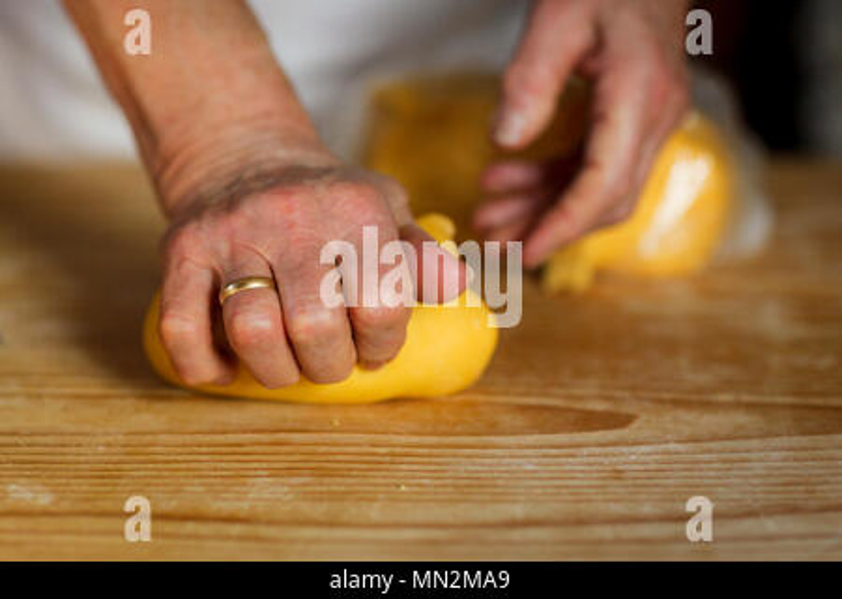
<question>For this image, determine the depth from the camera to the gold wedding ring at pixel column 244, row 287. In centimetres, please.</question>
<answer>49.2</answer>
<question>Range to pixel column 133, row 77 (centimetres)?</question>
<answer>54.4</answer>
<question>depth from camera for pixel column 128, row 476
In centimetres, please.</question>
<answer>48.6</answer>
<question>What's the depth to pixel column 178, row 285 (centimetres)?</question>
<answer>50.7</answer>
